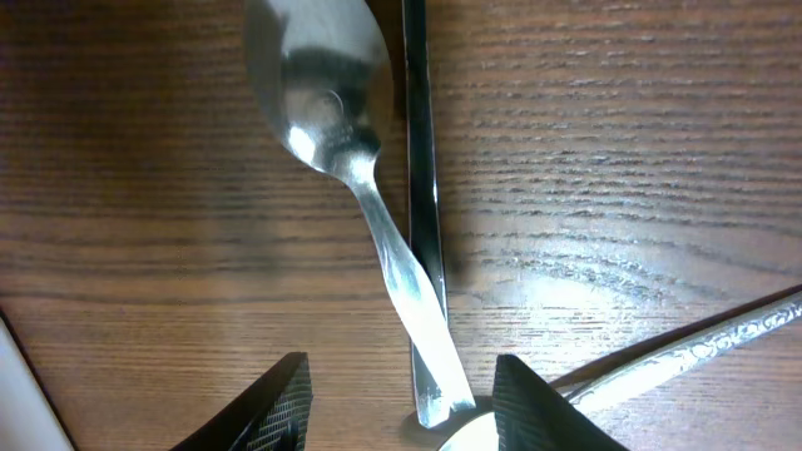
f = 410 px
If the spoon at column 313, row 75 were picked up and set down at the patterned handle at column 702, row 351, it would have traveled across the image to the right.
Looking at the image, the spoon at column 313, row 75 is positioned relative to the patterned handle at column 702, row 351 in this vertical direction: up.
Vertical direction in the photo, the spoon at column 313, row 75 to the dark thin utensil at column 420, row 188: down.
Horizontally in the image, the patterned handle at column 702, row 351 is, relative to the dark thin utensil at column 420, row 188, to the right.
